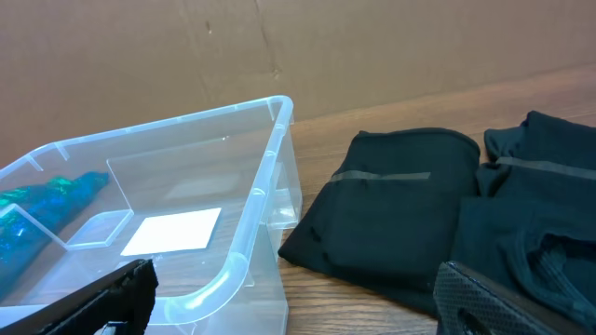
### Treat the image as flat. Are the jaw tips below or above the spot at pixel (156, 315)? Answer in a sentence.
The jaw tips appear above the spot at pixel (156, 315) in the image.

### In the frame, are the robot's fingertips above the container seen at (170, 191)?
No.

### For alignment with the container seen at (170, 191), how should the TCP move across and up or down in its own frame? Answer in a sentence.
The alignment correction needed for the container seen at (170, 191) in the gripper's own frame is 18.7 centimeters to the left and 14.9 centimeters down.

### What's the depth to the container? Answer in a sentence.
From the viewpoint of this photo, the container is 44.8 centimeters away.

